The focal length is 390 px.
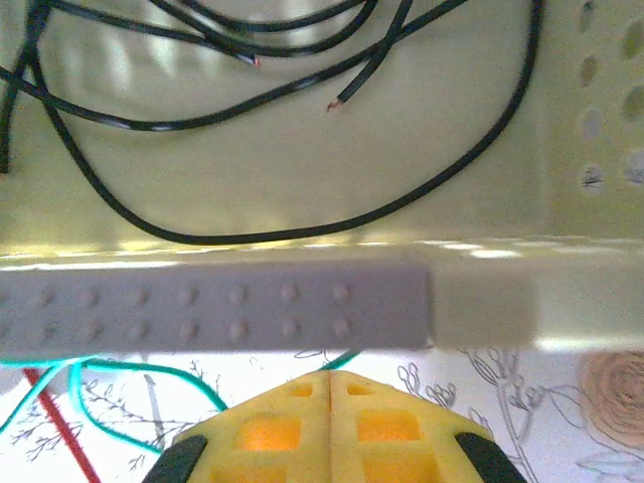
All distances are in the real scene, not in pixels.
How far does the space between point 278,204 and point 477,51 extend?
82mm

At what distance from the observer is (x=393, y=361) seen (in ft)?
0.42

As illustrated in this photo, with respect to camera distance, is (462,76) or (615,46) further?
(462,76)

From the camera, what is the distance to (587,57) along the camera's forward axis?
4.08 inches

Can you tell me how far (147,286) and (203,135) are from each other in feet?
0.31

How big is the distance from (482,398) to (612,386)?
0.136ft

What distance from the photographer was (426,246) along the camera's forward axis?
0.421 feet

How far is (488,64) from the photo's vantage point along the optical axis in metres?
0.13

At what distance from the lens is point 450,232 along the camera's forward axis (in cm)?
12.8

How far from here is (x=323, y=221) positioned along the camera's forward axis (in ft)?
0.42

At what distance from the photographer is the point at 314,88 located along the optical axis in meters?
0.13

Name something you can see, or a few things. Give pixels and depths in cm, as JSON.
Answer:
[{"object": "pale yellow basket", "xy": [493, 302], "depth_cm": 4.7}]

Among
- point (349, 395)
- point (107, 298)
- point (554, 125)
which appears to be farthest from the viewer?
point (554, 125)

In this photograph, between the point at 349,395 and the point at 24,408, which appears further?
the point at 24,408

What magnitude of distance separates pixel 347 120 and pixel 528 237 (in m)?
0.07

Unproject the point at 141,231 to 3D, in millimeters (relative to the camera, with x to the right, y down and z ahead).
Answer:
(-63, -3, 133)

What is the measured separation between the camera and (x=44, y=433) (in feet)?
0.45

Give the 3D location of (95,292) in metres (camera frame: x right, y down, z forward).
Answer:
(-0.029, 0.006, 0.049)
